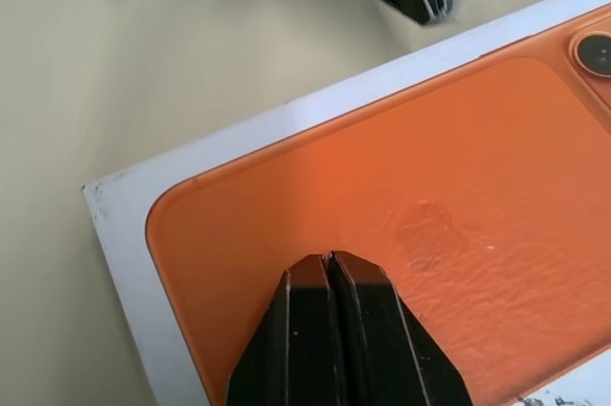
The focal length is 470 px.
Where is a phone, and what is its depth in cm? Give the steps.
Pixel: (511, 188)
Edge pixels: (400, 92), (526, 392)
Span in the image = sqrt((526 - 400)**2 + (392 - 92)**2) = 325 px
True span ~ 7.5 cm
Distance from the camera = focal length * true span / span in the image = 470 * 7.5 / 325 = 10.8 cm
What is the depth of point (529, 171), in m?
0.110
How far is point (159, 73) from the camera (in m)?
0.154
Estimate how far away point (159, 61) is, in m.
0.156
